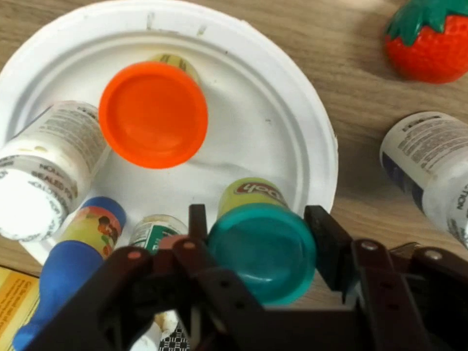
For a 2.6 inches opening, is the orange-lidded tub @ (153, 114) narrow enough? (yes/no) yes
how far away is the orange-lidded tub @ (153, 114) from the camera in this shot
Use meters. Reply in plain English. The orange-lidded tub @ (153, 114) appears at a camera distance of 0.165 meters.
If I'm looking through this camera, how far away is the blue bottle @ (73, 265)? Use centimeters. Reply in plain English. The range from the camera to the blue bottle @ (73, 265) is 19.3 centimeters.
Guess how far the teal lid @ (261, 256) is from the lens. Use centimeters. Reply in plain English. The teal lid @ (261, 256) sits 16.0 centimeters from the camera.
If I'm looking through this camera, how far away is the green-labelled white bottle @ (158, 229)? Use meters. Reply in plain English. The range from the camera to the green-labelled white bottle @ (158, 229) is 0.238 meters.
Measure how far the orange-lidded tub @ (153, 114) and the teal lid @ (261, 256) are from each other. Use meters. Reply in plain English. distance from the orange-lidded tub @ (153, 114) to the teal lid @ (261, 256) is roughly 0.081 meters
